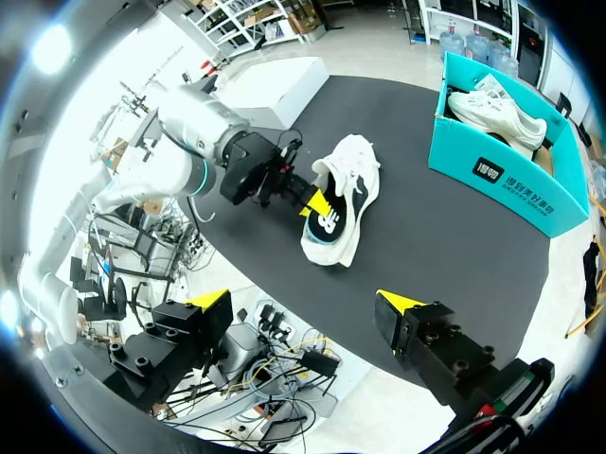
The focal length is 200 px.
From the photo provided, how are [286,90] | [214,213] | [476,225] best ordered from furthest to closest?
[214,213] → [286,90] → [476,225]

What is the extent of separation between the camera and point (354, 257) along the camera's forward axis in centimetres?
38.1

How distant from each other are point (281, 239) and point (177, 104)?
36.4 centimetres

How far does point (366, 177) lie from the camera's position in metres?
0.365

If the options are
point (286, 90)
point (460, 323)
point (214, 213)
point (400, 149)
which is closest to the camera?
point (460, 323)

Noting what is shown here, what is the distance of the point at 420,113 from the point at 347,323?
1.753 feet

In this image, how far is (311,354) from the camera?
92.1cm

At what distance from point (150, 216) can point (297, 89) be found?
2252mm

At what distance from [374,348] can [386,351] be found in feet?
0.084

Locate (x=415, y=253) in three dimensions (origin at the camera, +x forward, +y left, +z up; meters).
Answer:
(0.335, -0.209, -0.056)

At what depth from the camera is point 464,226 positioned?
303 mm

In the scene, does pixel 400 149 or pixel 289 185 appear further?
pixel 400 149

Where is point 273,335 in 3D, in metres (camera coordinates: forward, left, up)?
(1.009, 0.179, -0.641)

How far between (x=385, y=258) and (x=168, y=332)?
0.364 m

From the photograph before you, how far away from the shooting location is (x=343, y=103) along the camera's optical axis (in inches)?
20.22

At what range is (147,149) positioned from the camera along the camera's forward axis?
211.4cm

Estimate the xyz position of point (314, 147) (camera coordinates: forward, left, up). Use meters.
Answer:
(0.502, -0.027, 0.201)

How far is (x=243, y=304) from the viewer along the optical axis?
1316 mm

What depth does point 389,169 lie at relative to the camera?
0.401m

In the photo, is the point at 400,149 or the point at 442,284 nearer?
the point at 442,284

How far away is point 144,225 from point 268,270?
7.315ft

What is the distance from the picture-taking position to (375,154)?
42.6 cm
